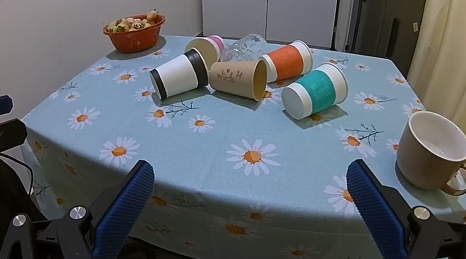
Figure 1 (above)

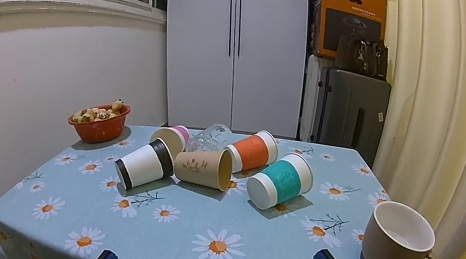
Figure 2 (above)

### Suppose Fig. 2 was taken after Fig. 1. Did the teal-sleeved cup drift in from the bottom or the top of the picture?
the top

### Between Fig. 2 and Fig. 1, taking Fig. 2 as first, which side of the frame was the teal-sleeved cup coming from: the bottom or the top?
the bottom

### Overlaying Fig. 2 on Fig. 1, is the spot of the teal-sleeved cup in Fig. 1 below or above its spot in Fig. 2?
above

